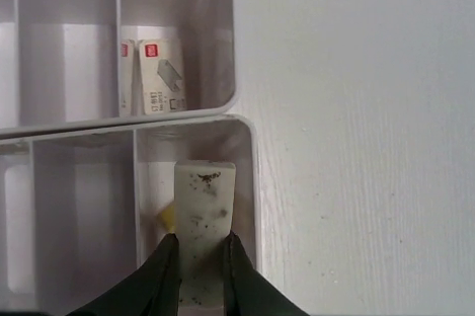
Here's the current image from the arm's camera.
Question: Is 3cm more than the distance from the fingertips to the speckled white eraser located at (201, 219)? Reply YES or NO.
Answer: YES.

